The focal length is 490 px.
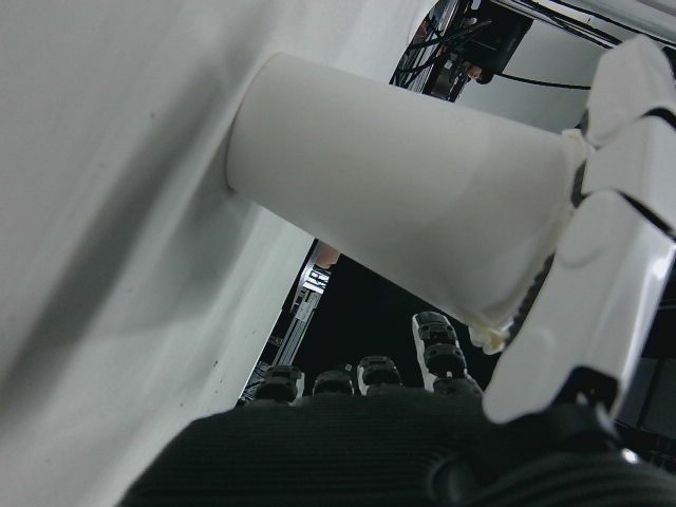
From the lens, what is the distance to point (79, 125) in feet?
0.29

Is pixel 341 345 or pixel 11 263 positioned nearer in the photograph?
pixel 11 263

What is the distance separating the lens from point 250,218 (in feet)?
0.74

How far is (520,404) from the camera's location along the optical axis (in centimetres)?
7.8

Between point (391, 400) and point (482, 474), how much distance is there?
0.02m

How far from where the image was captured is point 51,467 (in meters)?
0.14

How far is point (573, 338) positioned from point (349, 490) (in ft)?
0.14

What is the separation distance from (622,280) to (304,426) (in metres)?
0.06

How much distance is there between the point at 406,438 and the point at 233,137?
0.11 meters

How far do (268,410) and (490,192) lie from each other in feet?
0.26

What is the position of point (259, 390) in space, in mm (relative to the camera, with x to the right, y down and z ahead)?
(-25, 42, 153)

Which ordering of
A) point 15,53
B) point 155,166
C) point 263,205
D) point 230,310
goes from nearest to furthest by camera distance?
point 15,53, point 155,166, point 263,205, point 230,310

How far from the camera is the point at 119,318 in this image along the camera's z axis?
13.9 cm

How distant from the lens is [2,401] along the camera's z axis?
0.335 feet

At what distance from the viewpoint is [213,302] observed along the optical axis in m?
0.23

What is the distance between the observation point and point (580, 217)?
0.09 m

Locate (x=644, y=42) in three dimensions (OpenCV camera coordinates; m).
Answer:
(0.065, -0.046, 0.103)

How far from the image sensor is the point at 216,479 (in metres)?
0.08

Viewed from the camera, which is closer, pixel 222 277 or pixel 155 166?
pixel 155 166

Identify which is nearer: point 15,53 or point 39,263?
point 15,53

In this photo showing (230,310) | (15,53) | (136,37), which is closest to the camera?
(15,53)

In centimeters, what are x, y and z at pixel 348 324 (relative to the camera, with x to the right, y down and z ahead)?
(1.1, 8.8, 63.7)

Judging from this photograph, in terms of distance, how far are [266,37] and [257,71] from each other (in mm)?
11
